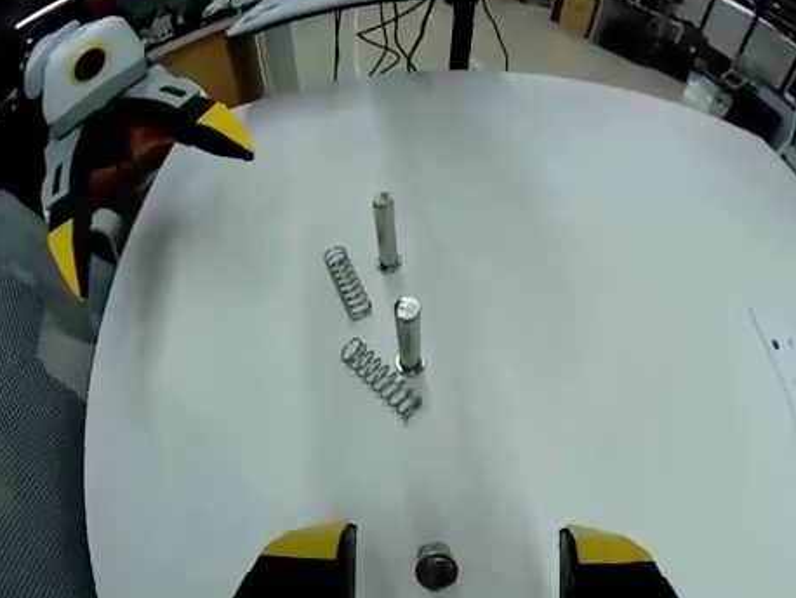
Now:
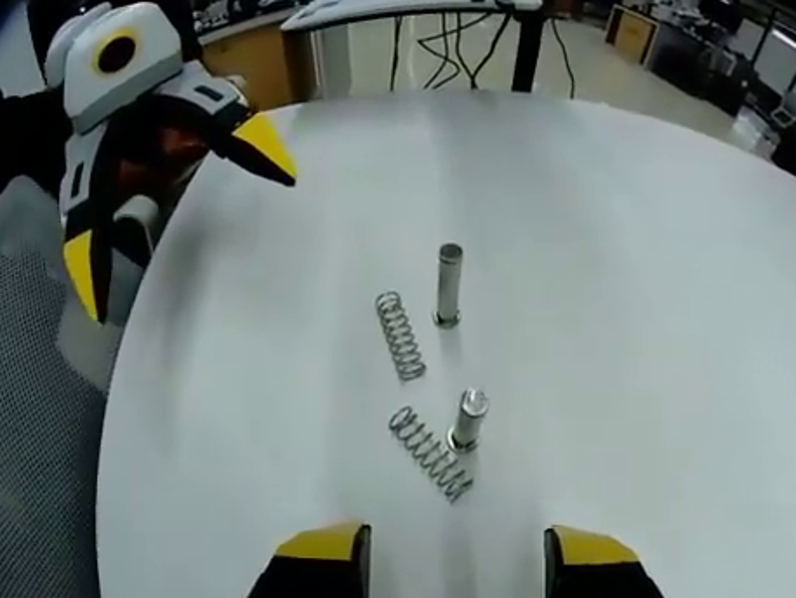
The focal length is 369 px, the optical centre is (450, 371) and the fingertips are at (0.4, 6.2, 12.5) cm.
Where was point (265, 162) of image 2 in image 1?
[227, 143]
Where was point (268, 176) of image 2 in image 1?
[230, 155]
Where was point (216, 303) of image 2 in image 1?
[185, 288]
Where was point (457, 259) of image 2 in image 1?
[389, 203]
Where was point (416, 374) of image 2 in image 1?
[364, 313]
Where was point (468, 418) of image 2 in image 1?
[404, 325]
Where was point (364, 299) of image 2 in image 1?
[316, 260]
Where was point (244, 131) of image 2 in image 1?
[207, 118]
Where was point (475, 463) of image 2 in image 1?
[423, 385]
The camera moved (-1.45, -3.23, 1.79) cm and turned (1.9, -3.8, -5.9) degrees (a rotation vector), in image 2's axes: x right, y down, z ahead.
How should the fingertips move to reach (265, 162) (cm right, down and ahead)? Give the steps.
Match in image 1: (227, 143)
Lens distortion: too large to triangulate
Estimated depth ≈ 17.2 cm
Right of the camera ≈ -10.9 cm
Down from the camera ≈ -12.3 cm
Offset = (right, down, depth) - fingertips = (-10.9, -12.3, 17.2) - (0.4, 6.2, 12.5) = (-11.3, -18.5, 4.7) cm
Between the fingers? no
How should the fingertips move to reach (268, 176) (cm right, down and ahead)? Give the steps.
Match in image 1: (230, 155)
Lens distortion: too large to triangulate
Estimated depth ≈ 18.1 cm
Right of the camera ≈ -11.0 cm
Down from the camera ≈ -11.8 cm
Offset = (right, down, depth) - fingertips = (-11.0, -11.8, 18.1) - (0.4, 6.2, 12.5) = (-11.4, -18.0, 5.6) cm
Between the fingers? no
